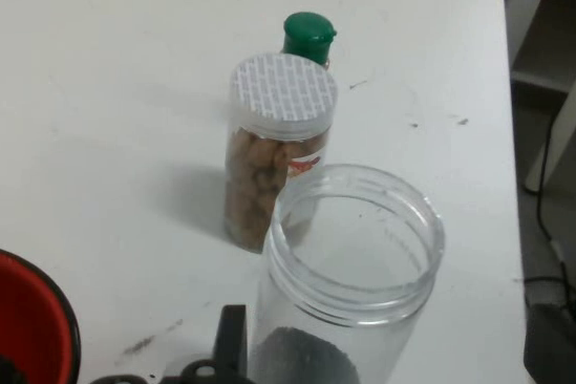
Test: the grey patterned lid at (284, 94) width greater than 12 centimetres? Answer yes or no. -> no
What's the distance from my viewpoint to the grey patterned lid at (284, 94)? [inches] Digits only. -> 14.6
